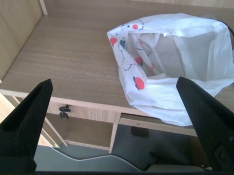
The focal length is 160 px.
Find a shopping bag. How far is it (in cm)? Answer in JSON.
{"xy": [172, 63], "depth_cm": 44.9}
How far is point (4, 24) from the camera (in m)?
0.406
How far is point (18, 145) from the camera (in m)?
0.080
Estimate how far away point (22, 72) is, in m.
0.438
